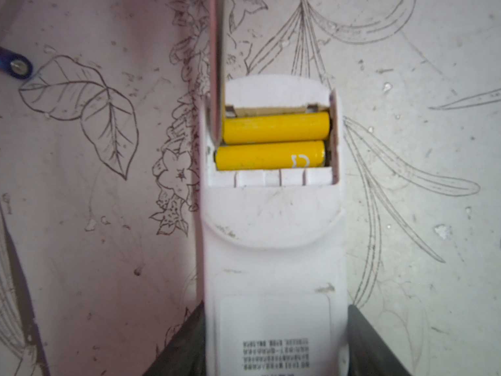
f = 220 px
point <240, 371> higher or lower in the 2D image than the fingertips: lower
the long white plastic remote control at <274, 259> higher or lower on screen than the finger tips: higher
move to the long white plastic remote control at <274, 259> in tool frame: left 0 centimeters, then up 3 centimeters, then forward 0 centimeters
